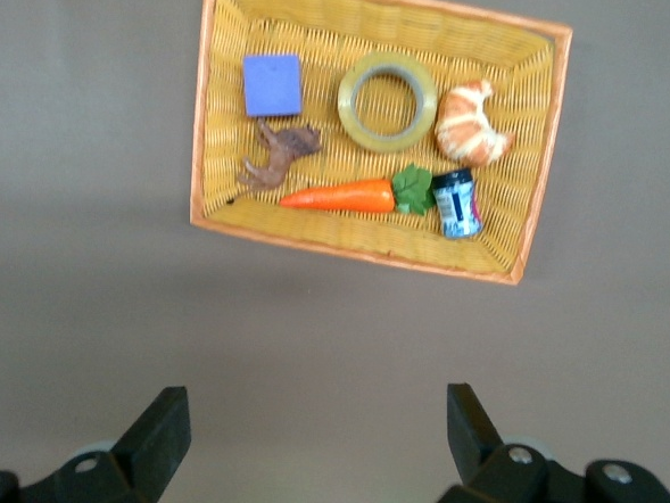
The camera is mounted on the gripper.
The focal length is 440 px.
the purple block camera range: 47.7 cm
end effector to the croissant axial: 35.1 cm
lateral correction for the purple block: left
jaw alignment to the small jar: right by 13.6 cm, up by 6.8 cm
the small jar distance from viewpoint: 51.0 cm
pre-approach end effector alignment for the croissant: right by 15.0 cm, up by 12.5 cm
